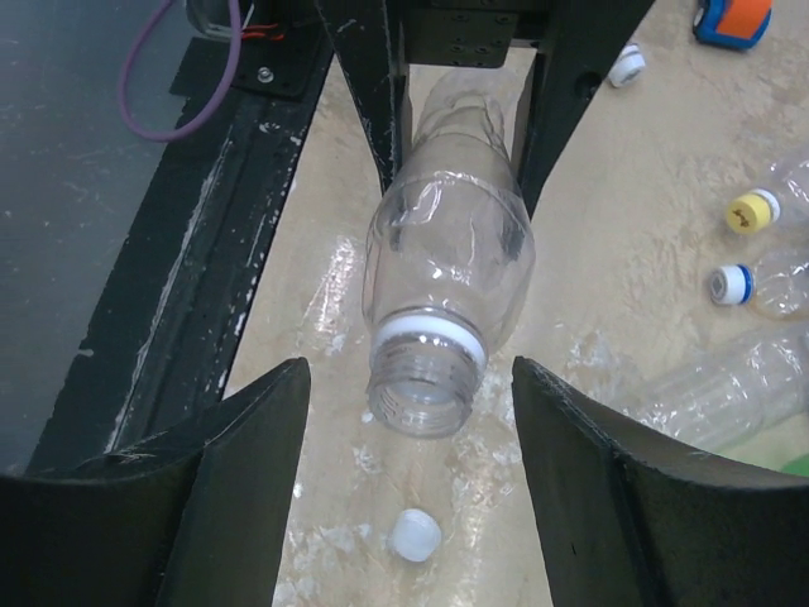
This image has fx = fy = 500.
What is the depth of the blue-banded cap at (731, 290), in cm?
37.8
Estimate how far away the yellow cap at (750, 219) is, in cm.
38.5
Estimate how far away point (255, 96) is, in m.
0.439
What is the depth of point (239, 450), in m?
0.092
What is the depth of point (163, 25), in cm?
45.7
